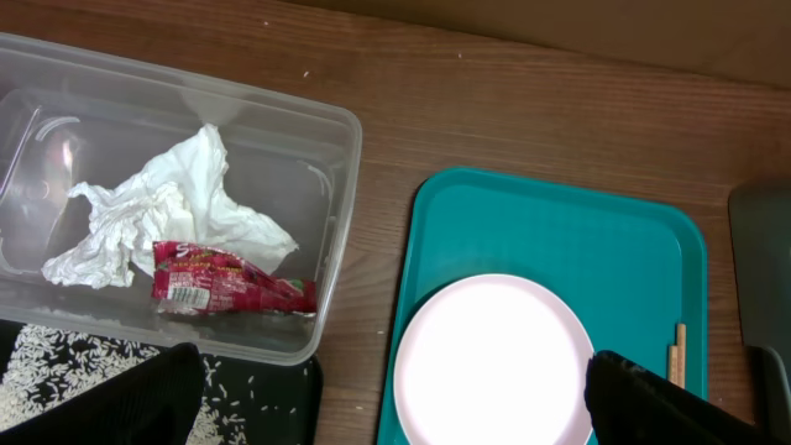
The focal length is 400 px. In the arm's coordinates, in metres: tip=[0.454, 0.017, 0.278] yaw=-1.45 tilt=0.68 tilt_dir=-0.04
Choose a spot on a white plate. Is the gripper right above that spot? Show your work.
White plate: at (496, 347)
Spot straight below the gripper: (356, 324)
Offset right in the picture ≈ 0.130 m
Offset up in the picture ≈ -0.022 m
Picture right, in the arm's axes = (cos(yaw), sin(yaw)) = (cos(-1.45), sin(-1.45)) = (0.121, -0.993)
Picture up, in the arm's axes = (-sin(yaw), cos(yaw)) = (0.993, 0.121)
Move = offset right · picture right + offset up · picture up = 0.130 · (0.121, -0.993) + (-0.022) · (0.993, 0.121) = (-0.006, -0.132) m
New position = tip + move = (0.454, 0.017) + (-0.006, -0.132) = (0.448, -0.115) m
Length of the move = √((-0.006)² + (-0.132)²) = 0.132 m
Lined up (within 0.02 m)? 0.132 ≥ 0.02, so no
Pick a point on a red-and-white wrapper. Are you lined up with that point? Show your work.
Red-and-white wrapper: at (207, 282)
Spot straight below the gripper: (356, 324)
Offset right in the picture ≈ -0.124 m
Offset up in the picture ≈ 0.033 m
Picture right, in the arm's axes = (cos(yaw), sin(yaw)) = (cos(-1.45), sin(-1.45)) = (0.121, -0.993)
Picture up, in the arm's axes = (-sin(yaw), cos(yaw)) = (0.993, 0.121)
Move = offset right · picture right + offset up · picture up = -0.124 · (0.121, -0.993) + 0.033 · (0.993, 0.121) = (0.018, 0.127) m
New position = tip + move = (0.454, 0.017) + (0.018, 0.127) = (0.472, 0.144) m
Length of the move = √(0.018² + 0.127²) = 0.128 m
Lined up (within 0.02 m)? 0.128 ≥ 0.02, so no
